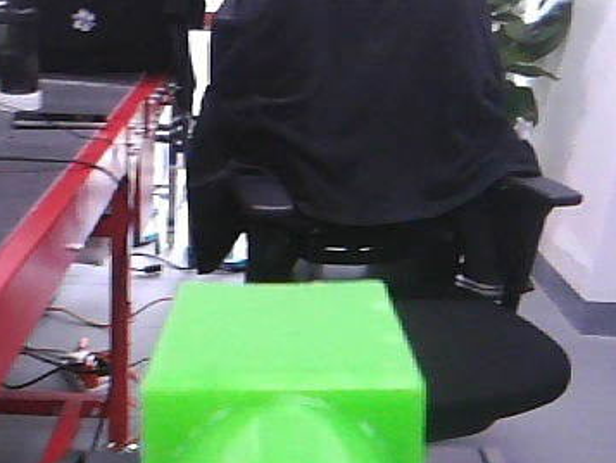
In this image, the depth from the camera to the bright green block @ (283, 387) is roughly 0.1 m.
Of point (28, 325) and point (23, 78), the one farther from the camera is point (23, 78).
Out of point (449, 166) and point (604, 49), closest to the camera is point (449, 166).
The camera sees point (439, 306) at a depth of 1.7 m.
